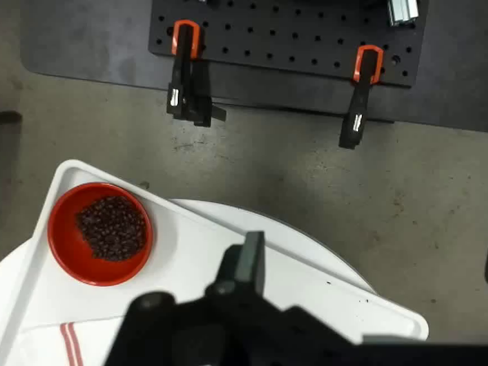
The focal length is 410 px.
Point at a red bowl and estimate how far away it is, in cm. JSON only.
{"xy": [99, 272], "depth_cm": 66.5}
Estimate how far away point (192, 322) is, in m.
0.11
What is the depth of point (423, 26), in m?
0.48
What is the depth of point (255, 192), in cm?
144.2
